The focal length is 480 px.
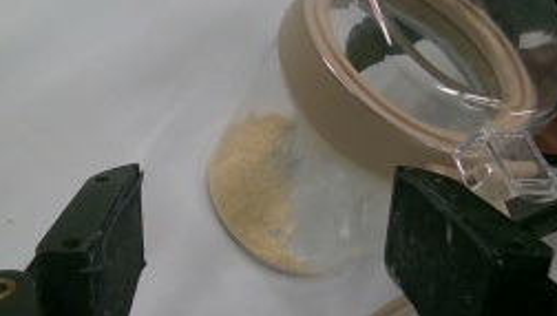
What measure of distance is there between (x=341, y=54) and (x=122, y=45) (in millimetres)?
123

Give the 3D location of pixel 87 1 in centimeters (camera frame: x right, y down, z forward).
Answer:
(-9.4, -7.7, 23.1)

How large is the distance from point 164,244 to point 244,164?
5.3 centimetres

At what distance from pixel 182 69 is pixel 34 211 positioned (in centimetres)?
10.1

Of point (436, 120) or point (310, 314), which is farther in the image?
point (310, 314)

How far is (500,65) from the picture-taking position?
17.3cm

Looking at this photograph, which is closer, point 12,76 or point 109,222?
point 109,222

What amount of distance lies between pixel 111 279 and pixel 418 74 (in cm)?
10.9

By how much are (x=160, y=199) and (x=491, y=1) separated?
14.3cm

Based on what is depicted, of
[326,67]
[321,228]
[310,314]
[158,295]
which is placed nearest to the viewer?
[326,67]

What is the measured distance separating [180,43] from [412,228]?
175 millimetres

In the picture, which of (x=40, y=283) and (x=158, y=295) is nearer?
(x=40, y=283)

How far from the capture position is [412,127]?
0.474ft

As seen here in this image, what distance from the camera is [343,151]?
0.154 meters

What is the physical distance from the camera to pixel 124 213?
88 mm

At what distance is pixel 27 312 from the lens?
60mm

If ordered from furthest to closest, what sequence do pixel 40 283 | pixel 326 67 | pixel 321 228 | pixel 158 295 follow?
pixel 321 228
pixel 158 295
pixel 326 67
pixel 40 283

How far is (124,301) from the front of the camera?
8.7 centimetres

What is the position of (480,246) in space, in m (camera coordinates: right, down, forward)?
(0.031, 0.014, 0.078)

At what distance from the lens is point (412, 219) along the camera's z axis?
101 mm

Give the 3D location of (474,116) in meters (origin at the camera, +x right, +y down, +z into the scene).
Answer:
(0.056, -0.012, 0.147)

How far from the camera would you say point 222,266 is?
184 mm

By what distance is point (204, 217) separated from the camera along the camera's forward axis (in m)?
0.193
